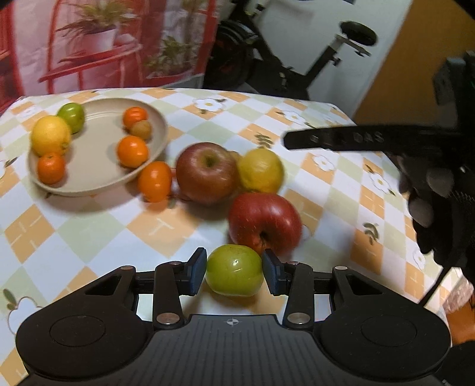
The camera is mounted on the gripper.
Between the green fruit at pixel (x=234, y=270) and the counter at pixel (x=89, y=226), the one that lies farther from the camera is the counter.
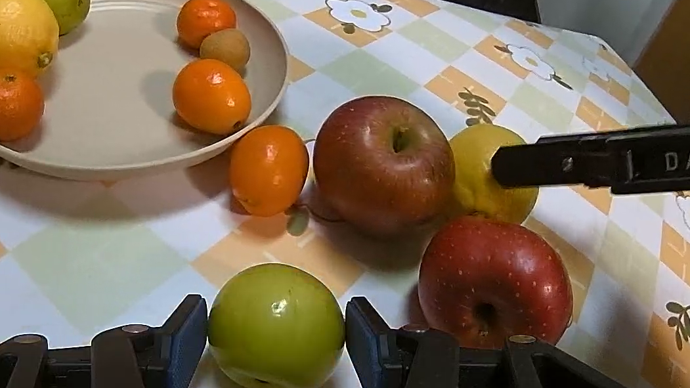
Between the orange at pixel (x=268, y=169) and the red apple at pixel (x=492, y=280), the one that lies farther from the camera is the orange.
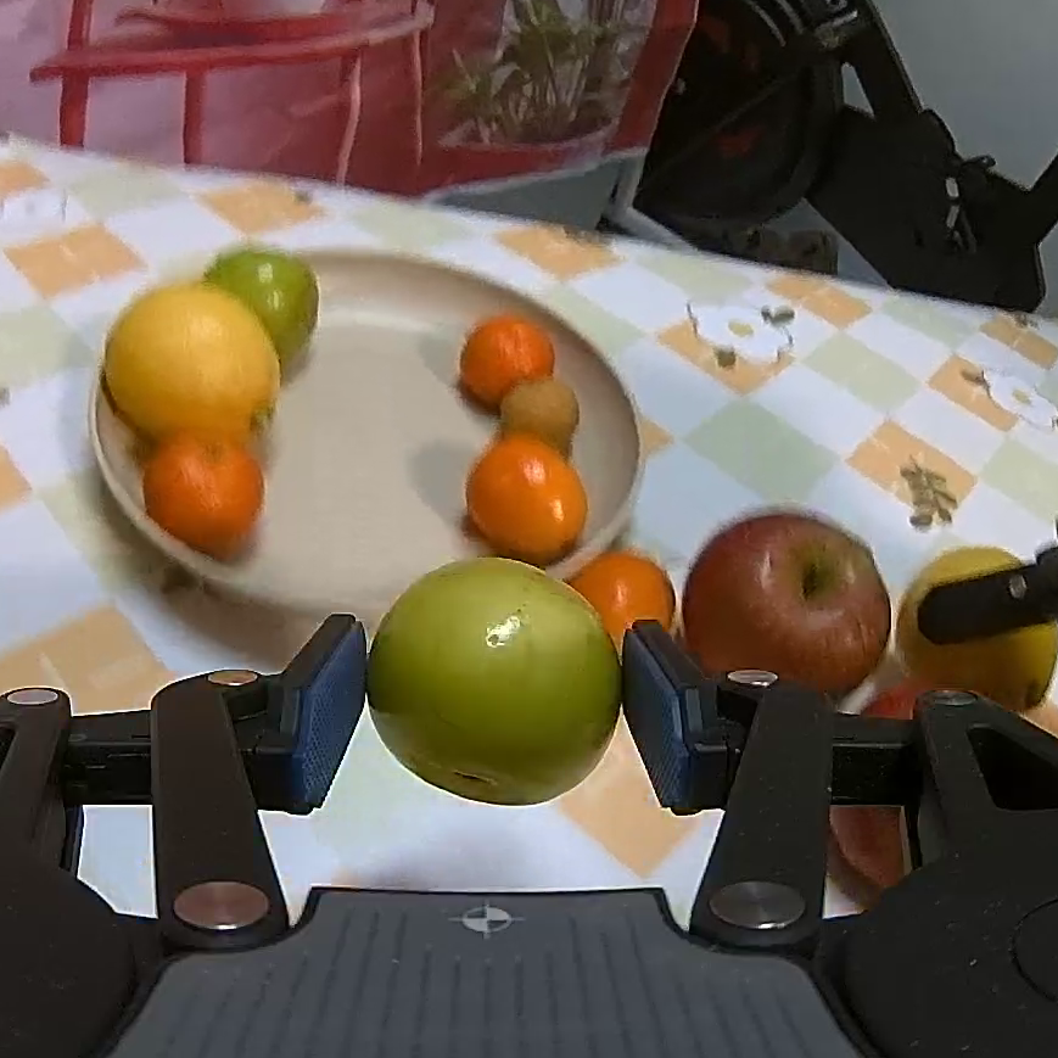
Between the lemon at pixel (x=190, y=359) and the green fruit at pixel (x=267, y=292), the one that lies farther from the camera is the green fruit.
